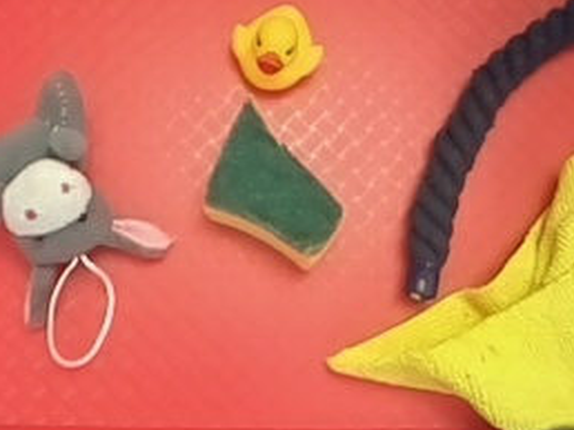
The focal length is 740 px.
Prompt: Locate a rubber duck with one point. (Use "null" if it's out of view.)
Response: x=274, y=47

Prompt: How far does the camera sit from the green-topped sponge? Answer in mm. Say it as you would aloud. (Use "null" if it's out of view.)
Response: two hundred seventy-three millimetres

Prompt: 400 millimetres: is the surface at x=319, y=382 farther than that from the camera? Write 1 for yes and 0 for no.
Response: 0

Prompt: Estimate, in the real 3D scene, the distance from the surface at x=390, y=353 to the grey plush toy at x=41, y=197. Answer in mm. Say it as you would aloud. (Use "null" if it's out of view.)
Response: one hundred forty-four millimetres

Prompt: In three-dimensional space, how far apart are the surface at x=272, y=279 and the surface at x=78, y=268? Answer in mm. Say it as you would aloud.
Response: seventy-eight millimetres

